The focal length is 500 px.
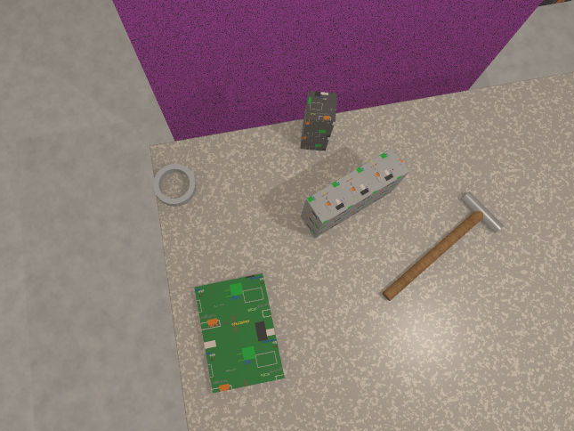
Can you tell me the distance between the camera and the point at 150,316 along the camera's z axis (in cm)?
205.7

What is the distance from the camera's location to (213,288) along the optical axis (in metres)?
1.148

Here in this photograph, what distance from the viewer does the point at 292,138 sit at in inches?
49.75

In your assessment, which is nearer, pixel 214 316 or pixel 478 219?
pixel 214 316

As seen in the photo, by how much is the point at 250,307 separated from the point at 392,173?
0.436 meters

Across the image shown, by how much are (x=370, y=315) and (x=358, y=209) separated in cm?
24.6

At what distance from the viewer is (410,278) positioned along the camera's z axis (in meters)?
1.169

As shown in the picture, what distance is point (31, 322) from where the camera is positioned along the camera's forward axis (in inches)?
79.69

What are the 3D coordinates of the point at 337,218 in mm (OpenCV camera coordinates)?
(111, 7, 1115)

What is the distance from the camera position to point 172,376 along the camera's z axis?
6.578ft

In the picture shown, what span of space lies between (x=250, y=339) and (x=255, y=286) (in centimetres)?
12.1

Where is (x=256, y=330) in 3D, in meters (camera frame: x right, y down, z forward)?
(-0.069, 0.263, 1.131)

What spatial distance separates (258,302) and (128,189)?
126.2 cm

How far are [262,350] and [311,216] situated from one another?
1.055ft

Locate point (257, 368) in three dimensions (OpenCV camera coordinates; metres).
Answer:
(-0.066, 0.342, 1.112)

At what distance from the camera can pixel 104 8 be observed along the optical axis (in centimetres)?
239.6

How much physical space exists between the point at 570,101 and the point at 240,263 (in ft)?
3.034

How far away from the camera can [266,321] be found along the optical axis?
113.7 centimetres

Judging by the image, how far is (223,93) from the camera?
167.3cm
